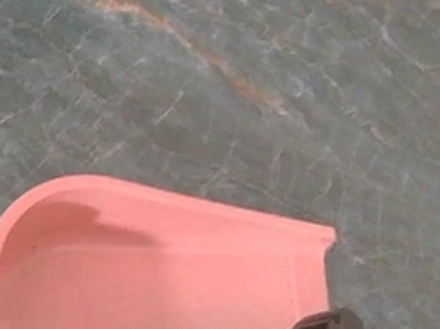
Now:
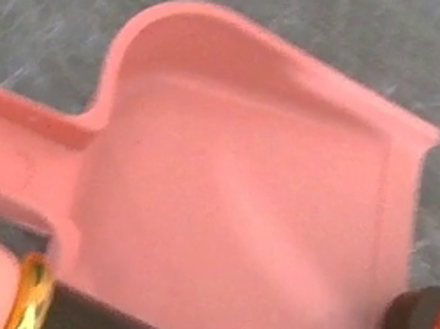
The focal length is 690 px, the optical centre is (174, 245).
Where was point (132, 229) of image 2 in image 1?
out of view
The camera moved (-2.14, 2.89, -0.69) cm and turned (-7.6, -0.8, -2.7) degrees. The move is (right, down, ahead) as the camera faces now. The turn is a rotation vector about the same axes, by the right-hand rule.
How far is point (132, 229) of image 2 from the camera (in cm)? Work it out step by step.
In image 1: out of view, so can't triangulate
Depth ≈ 20.1 cm
